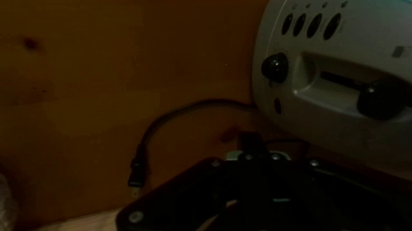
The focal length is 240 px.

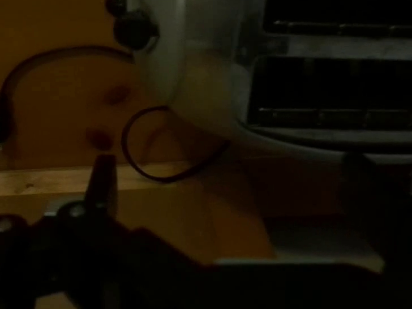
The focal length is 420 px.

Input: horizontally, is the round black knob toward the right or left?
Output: left
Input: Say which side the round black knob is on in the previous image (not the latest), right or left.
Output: right
